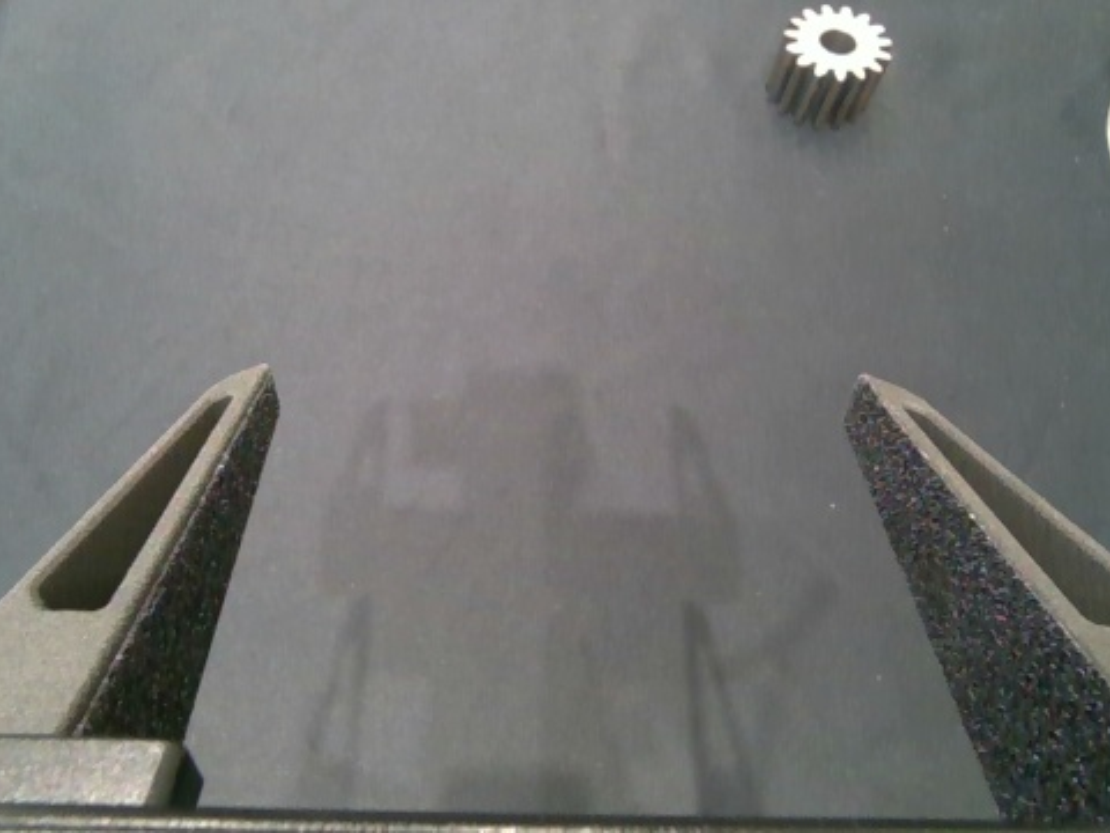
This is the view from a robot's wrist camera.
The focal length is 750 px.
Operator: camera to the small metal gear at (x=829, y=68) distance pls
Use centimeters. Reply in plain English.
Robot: Measured from the camera, the small metal gear at (x=829, y=68) is 29.5 cm away.
